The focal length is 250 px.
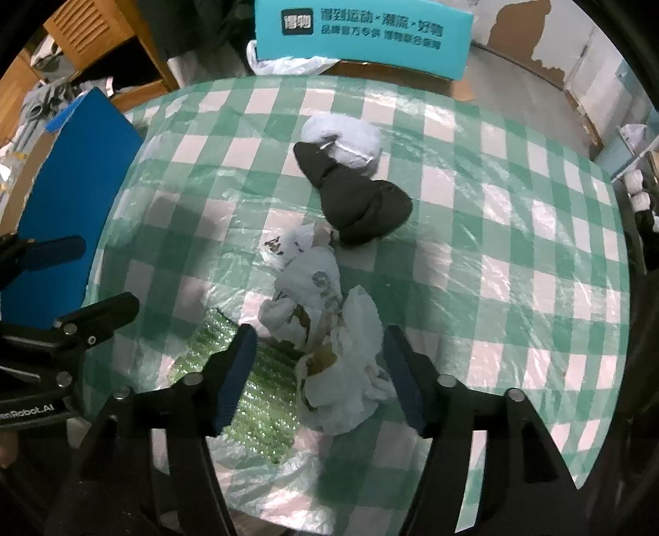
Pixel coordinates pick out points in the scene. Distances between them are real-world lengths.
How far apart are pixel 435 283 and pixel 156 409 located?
186 millimetres

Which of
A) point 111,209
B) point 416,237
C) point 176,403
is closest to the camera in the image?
point 176,403

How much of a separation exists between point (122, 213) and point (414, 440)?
0.327 meters

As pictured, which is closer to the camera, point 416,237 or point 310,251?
point 310,251

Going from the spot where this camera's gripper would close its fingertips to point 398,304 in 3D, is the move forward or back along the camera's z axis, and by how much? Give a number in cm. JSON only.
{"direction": "forward", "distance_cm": 4.6}

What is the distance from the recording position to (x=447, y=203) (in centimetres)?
18.8

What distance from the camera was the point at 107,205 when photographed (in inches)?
8.33

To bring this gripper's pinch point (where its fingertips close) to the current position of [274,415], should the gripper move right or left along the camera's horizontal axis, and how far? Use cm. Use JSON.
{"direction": "left", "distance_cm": 3.1}

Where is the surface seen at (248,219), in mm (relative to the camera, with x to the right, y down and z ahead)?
(-57, -38, 199)

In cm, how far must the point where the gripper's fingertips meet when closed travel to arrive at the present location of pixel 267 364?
5.5

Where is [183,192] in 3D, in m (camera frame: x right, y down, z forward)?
(-0.125, -0.069, 0.204)

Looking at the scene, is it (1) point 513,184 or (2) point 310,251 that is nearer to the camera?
(2) point 310,251

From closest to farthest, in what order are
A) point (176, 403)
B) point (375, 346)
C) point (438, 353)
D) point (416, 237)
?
point (176, 403) < point (375, 346) < point (438, 353) < point (416, 237)

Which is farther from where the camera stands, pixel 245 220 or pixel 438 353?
pixel 245 220

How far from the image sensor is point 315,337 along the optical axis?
137 millimetres

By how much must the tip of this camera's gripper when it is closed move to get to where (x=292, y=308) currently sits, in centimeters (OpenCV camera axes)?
(-1.6, -1.4, 0.7)

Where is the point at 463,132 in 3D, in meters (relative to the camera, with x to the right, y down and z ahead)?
(0.138, -0.128, 0.189)

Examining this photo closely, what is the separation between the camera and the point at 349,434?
14.6 cm

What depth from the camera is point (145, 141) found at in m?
0.235

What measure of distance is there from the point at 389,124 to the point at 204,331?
0.236 meters

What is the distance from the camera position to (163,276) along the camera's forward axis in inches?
7.38

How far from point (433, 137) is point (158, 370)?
31.3 cm

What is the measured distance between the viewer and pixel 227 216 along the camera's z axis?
200mm

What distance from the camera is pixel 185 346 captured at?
6.85 inches

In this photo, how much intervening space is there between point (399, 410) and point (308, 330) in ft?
0.299

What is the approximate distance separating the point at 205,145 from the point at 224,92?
3.06 inches

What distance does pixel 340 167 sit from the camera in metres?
0.149
